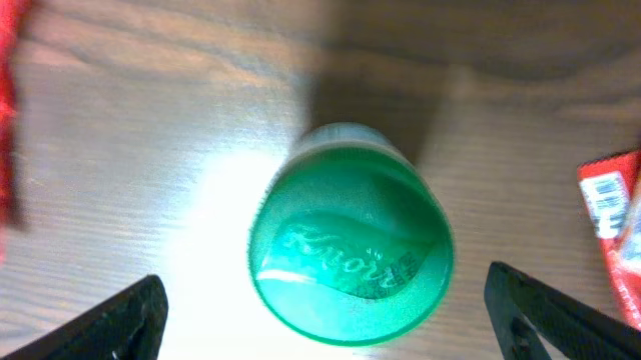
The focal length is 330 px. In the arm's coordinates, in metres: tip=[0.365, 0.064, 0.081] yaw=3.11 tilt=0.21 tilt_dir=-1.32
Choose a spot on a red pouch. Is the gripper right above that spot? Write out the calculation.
Red pouch: at (606, 175)
Where the gripper would land: (316, 297)
Gap right in the picture ≈ 0.145 m
Gap up in the picture ≈ 0.020 m
Picture right, in the arm's axes = (cos(yaw), sin(yaw)) = (cos(3.11), sin(3.11)) = (-1.000, 0.032)
Picture up, in the arm's axes = (-sin(yaw), cos(yaw)) = (-0.032, -1.000)
Move = gap right × picture right + gap up × picture up = 0.145 × (-1.000, 0.032) + 0.020 × (-0.032, -1.000) = (-0.146, -0.015) m
Target = tip + move = (0.365, 0.064) + (-0.146, -0.015) = (0.219, 0.049) m
Distance to move = √((-0.146)² + (-0.015)²) = 0.147 m
Lined up (within 0.02 m)? 0.147 ≥ 0.02, so no
